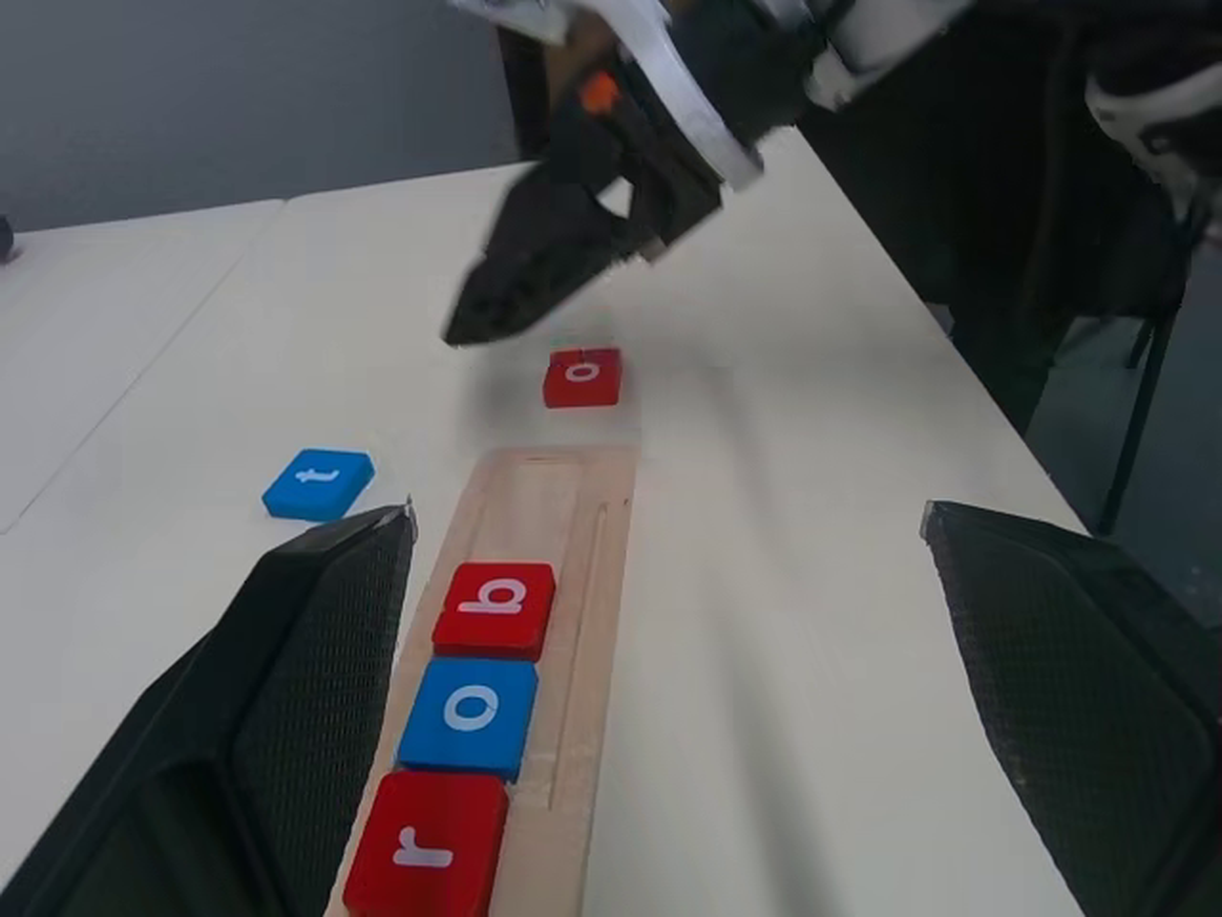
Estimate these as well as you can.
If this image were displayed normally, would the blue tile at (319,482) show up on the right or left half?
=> left
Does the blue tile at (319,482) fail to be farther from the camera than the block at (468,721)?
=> no
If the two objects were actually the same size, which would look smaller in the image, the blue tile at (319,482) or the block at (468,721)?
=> the blue tile
